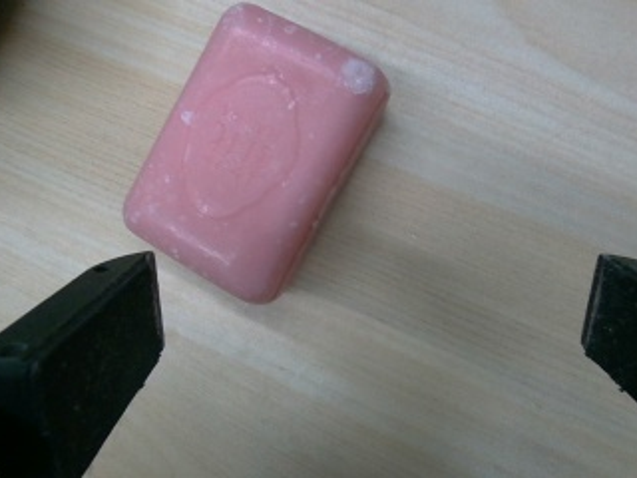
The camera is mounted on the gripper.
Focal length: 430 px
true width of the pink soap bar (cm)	5.1
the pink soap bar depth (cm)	11.8
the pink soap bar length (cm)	7.3
